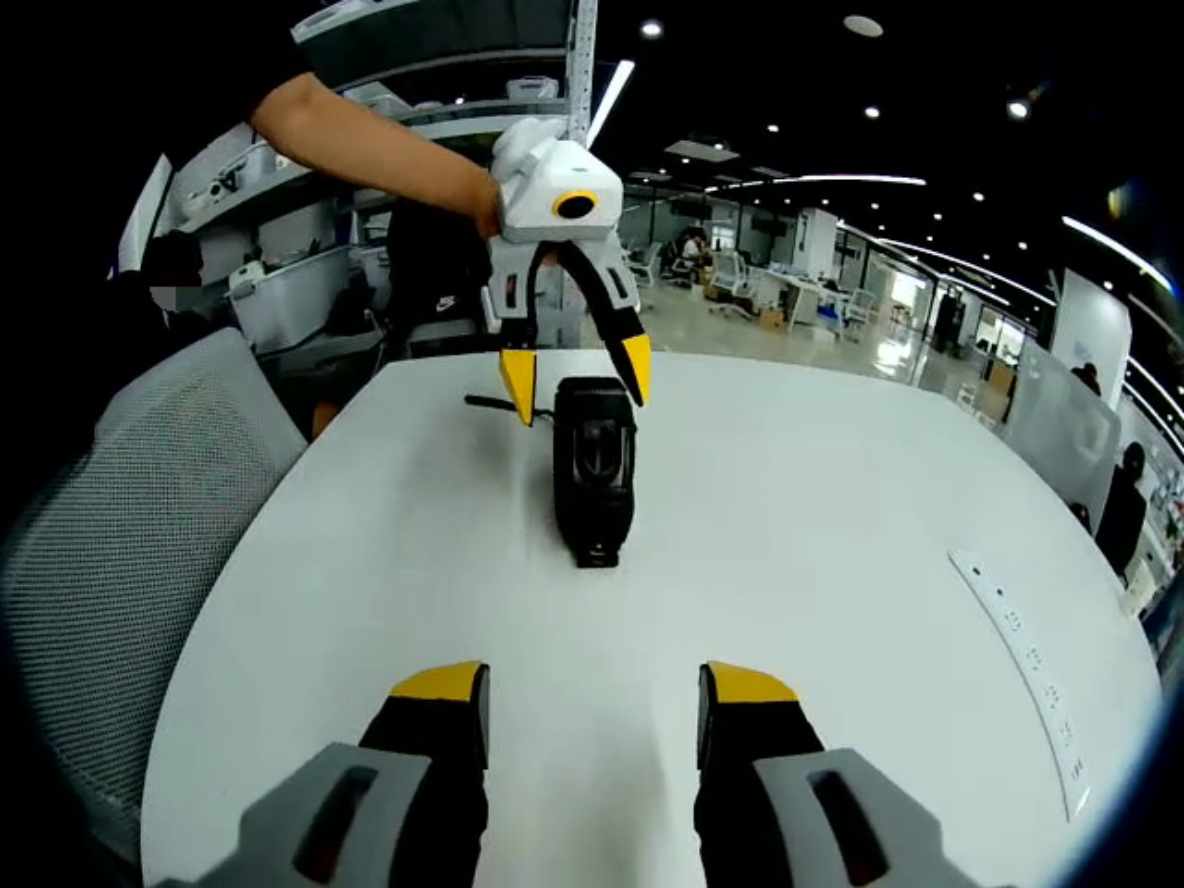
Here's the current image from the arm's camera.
Can you estimate how wide the tape measure seen at (x=592, y=465) actually is? Report lengths in cm.
=> roughly 4.6 centimeters
If you measured the tape measure seen at (x=592, y=465) with a tape, what would you get along its longest side? Report lengths in cm.
=> roughly 10.8 centimeters
depth of the tape measure seen at (x=592, y=465)
Report lengths in cm.
=> roughly 21.5 centimeters
